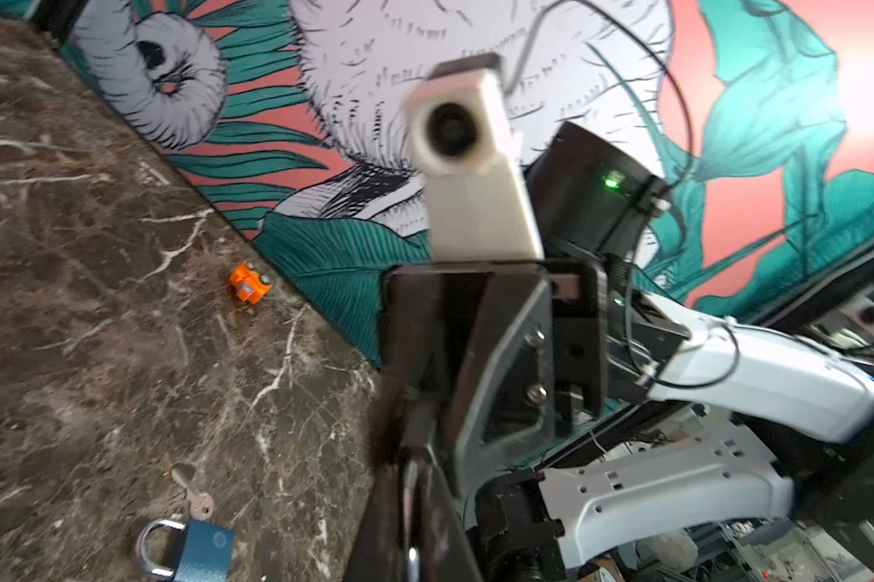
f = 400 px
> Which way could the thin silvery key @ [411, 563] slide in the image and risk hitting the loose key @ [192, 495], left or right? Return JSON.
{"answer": "left"}
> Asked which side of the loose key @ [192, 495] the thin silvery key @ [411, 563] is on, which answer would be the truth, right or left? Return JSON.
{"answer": "right"}
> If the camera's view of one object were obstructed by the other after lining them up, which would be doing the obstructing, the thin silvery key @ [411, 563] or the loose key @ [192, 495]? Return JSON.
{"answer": "the thin silvery key"}
